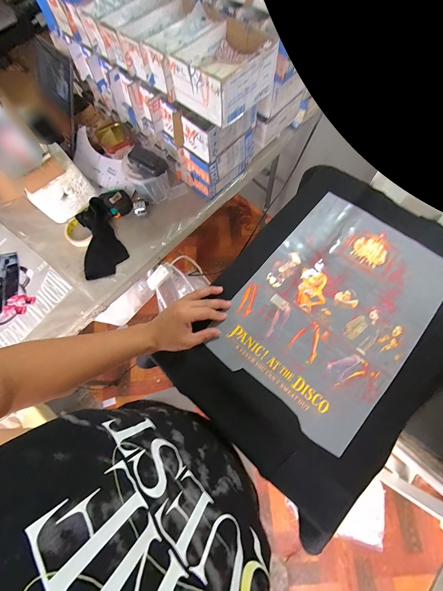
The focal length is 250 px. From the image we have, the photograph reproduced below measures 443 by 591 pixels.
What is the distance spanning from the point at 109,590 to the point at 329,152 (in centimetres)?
109.2

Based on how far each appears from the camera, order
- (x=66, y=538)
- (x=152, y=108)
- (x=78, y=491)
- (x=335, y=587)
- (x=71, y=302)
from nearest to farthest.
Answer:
1. (x=66, y=538)
2. (x=78, y=491)
3. (x=152, y=108)
4. (x=71, y=302)
5. (x=335, y=587)

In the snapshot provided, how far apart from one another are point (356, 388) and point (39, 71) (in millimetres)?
1213

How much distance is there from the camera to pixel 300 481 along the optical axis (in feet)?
1.27

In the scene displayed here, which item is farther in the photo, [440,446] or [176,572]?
[440,446]

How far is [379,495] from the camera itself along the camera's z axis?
1077 millimetres

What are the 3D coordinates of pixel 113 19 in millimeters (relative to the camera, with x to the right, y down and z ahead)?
(-214, -546, 497)

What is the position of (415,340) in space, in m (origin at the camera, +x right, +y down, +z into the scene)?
(0.338, 0.078, 0.437)

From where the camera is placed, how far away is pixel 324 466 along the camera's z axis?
386mm

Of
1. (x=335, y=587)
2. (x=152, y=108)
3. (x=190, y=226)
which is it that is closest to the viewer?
(x=152, y=108)

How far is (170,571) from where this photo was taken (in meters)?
0.18

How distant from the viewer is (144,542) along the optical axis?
0.18m

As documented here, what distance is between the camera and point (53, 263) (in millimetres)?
723

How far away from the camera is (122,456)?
21.8 cm

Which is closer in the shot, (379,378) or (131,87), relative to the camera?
(379,378)

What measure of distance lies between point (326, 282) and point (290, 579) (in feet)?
4.33

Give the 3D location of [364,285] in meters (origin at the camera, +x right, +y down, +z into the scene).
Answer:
(0.272, -0.018, 0.480)

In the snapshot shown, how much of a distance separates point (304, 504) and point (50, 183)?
0.86 meters

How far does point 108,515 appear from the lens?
17.0 centimetres

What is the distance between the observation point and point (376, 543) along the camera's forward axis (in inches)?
41.35

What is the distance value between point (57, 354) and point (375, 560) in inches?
59.56

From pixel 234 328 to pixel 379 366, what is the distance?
0.26 meters

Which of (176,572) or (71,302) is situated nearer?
(176,572)
